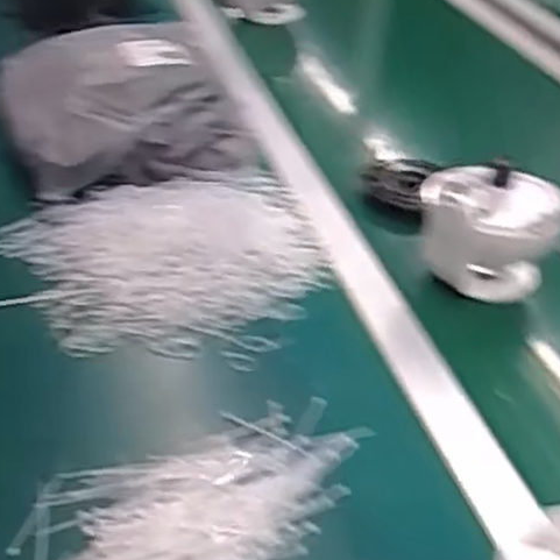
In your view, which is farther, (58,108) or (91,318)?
(58,108)

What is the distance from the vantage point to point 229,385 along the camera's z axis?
2.097 ft

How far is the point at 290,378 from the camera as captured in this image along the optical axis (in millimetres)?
645

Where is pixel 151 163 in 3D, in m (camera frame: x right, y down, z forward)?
(-0.131, -0.119, 0.852)

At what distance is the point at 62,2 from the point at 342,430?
895mm

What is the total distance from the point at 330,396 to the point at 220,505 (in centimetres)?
12.6

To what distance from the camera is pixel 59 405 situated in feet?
1.99

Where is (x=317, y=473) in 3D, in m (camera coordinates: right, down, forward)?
(0.025, 0.133, 0.580)

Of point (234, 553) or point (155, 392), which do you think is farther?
point (155, 392)

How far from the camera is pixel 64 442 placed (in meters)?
0.58

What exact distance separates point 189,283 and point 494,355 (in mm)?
271

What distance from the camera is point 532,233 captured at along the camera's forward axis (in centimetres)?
71.8

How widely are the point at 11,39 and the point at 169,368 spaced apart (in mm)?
841

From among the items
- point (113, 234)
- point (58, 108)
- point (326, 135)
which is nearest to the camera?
point (113, 234)

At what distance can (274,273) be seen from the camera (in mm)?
753

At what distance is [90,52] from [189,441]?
533 millimetres

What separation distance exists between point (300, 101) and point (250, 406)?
0.78 m

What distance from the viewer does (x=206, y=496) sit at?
0.55m

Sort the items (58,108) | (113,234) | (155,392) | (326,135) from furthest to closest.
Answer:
(326,135), (58,108), (113,234), (155,392)

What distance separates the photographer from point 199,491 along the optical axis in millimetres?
556

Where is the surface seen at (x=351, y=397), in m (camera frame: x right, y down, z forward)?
(0.052, 0.087, 0.623)

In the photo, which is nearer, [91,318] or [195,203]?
[91,318]

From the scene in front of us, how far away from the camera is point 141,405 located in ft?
2.02
